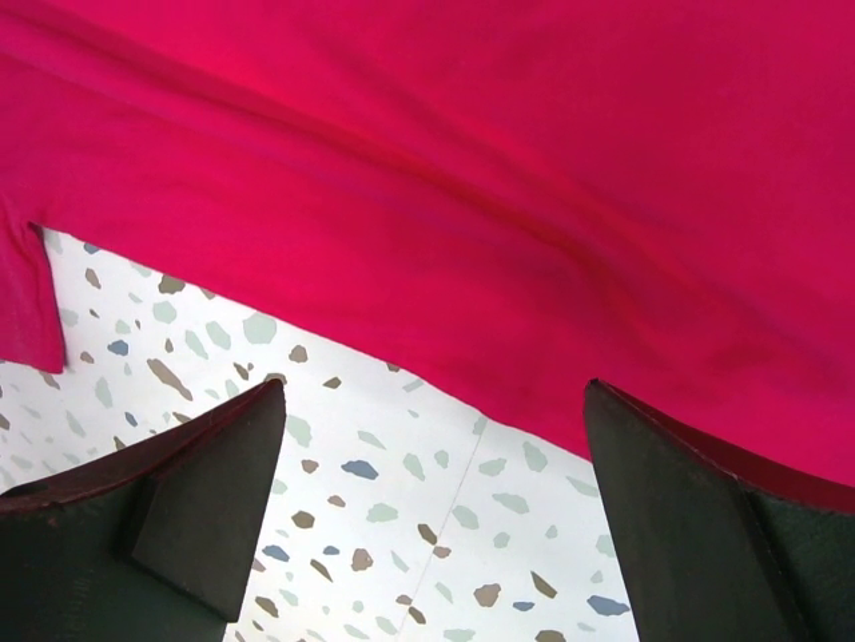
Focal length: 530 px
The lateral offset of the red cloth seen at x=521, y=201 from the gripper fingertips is three centimetres to the right.
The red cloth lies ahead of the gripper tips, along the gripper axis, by seven centimetres.
